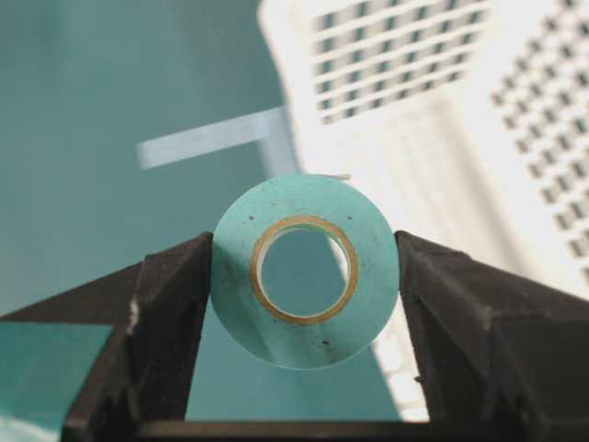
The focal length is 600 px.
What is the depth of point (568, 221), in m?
0.306
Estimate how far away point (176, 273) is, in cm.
11.8
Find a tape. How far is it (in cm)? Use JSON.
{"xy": [281, 204], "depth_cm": 16.4}
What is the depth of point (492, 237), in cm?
32.9
